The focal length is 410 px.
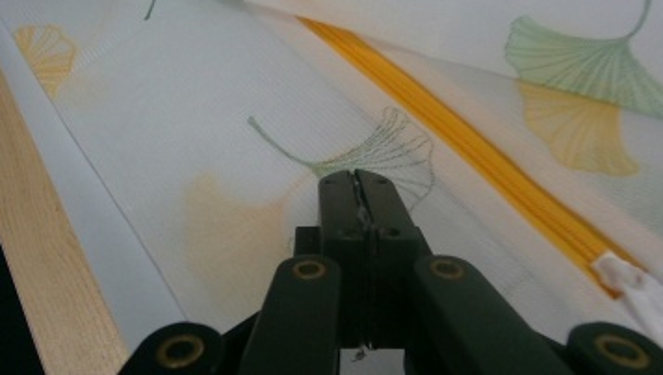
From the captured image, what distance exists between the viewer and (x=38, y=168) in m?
0.160

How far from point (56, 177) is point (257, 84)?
0.248 ft

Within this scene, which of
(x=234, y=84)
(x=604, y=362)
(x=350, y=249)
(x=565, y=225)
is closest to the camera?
(x=604, y=362)

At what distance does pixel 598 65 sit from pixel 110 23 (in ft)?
0.586

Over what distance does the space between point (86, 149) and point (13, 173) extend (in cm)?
5.2

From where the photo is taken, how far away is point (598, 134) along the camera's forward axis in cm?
11.9

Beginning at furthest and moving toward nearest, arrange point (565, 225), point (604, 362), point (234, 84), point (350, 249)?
point (234, 84)
point (565, 225)
point (350, 249)
point (604, 362)

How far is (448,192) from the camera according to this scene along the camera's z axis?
117 millimetres

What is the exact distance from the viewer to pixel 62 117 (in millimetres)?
142

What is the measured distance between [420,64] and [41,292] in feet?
0.506

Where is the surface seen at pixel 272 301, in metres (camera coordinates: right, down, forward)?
(-0.009, 0.017, 0.061)

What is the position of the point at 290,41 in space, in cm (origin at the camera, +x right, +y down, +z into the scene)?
(-1.5, -5.3, 14.5)

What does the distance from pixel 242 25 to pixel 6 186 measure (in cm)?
11.6

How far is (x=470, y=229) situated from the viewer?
112mm

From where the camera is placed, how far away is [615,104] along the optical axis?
0.123 meters

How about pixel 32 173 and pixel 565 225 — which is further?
pixel 32 173

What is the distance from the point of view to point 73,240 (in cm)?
14.6

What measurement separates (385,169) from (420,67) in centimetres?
4.0

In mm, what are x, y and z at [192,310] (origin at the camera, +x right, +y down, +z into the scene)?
(-40, 35, 114)

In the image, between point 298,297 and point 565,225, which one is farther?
point 565,225

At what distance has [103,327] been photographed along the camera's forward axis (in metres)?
0.132

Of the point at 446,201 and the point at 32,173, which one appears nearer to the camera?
the point at 446,201

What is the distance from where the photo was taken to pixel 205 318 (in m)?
0.112
